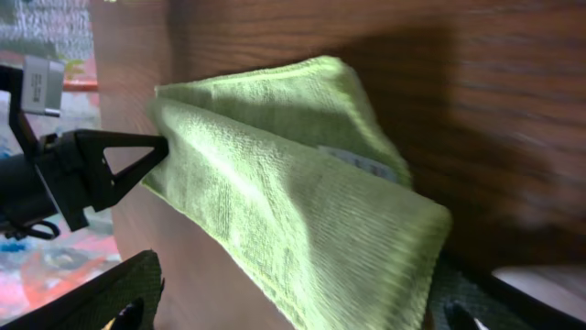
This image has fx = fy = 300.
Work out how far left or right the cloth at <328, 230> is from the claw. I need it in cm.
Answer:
1.2cm to the right.
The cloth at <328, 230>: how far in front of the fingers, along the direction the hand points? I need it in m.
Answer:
0.006m.
